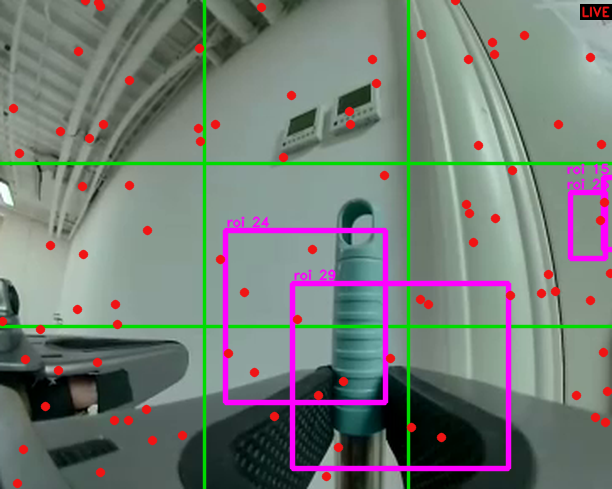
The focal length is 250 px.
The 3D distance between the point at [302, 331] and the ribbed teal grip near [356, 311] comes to 10 inches.
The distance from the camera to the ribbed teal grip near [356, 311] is 4 inches.
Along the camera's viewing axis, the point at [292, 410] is 3 inches out.
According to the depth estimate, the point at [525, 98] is 9 inches from the camera.
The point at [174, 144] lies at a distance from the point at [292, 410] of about 48 inches.
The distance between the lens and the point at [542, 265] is 7 inches.
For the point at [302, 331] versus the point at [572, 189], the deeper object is the point at [302, 331].
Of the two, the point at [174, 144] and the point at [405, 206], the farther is the point at [174, 144].
